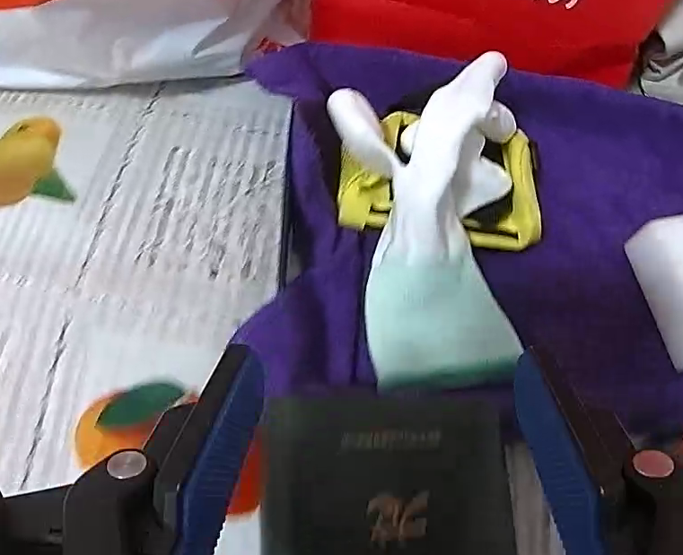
Along the camera's viewing axis, the purple towel at (588, 186) is 31.2 cm out.
Going straight from the yellow pouch at (521, 191) to the white glove at (431, 213) covers 6.9 cm.
The direct distance between the surface at (418, 268) and the purple towel at (588, 186) works out to 15.2 cm.
